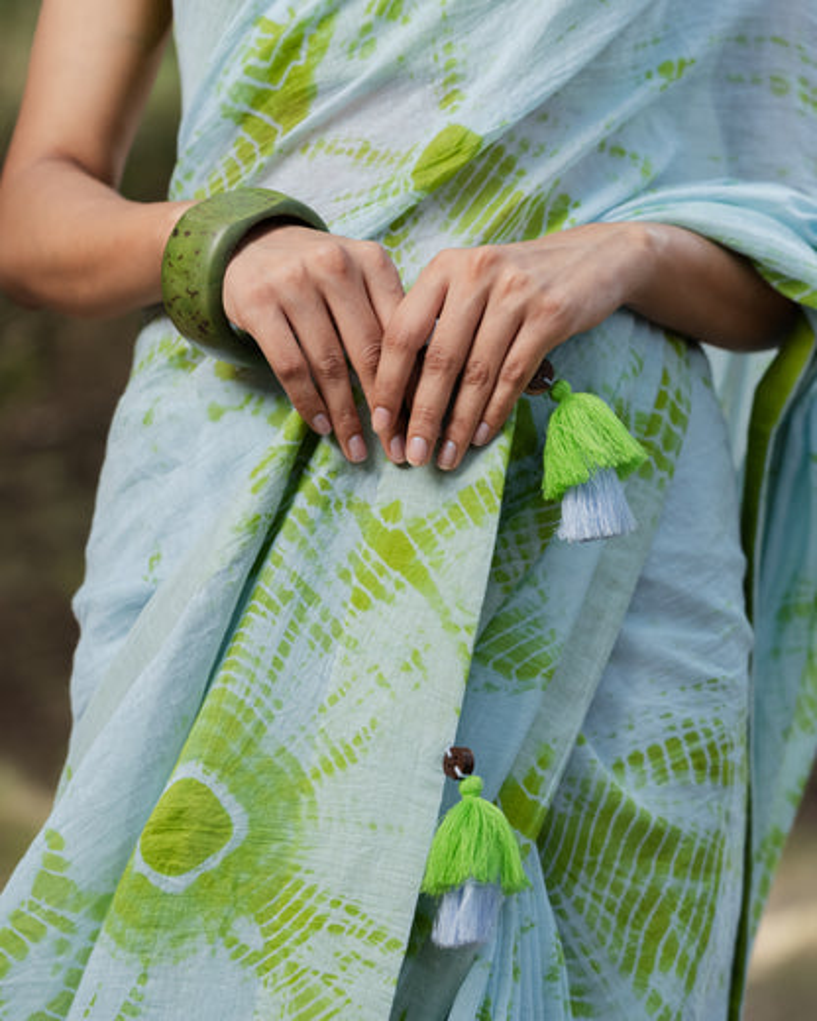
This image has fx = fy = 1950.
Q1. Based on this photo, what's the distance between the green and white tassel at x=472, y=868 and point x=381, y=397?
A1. My estimate is 0.216 m.

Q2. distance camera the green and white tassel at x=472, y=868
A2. Around 0.848 m.

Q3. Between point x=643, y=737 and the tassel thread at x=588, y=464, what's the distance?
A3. Roughly 0.160 m in a straight line.

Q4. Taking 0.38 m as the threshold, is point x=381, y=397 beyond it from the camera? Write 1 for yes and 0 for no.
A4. 1

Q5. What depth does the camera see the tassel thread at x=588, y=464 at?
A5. The depth is 0.903 m.

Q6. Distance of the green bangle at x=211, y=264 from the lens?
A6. Roughly 0.925 m.

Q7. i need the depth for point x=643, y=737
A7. Around 0.980 m.

